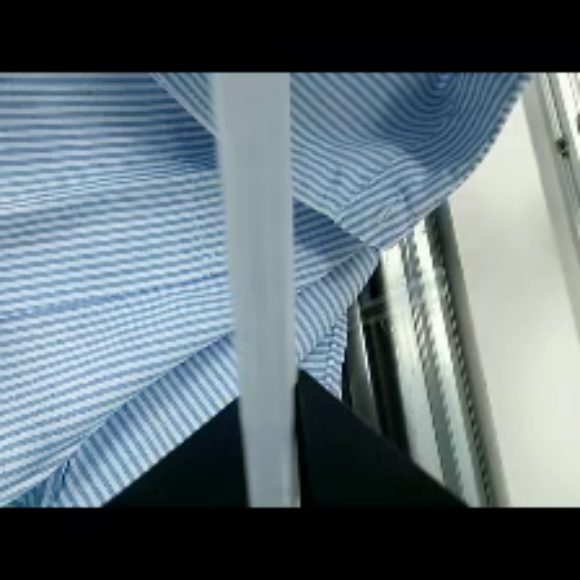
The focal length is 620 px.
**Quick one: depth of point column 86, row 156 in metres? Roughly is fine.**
0.25 m.

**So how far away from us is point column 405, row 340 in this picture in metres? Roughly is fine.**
0.32 m.

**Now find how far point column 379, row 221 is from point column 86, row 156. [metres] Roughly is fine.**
0.12 m.

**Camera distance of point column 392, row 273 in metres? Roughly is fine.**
0.32 m.

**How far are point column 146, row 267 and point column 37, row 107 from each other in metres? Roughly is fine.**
0.08 m.

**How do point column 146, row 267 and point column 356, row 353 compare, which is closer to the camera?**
Point column 146, row 267.

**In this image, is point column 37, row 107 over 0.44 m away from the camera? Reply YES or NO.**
NO.

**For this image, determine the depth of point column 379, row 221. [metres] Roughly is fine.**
0.24 m.

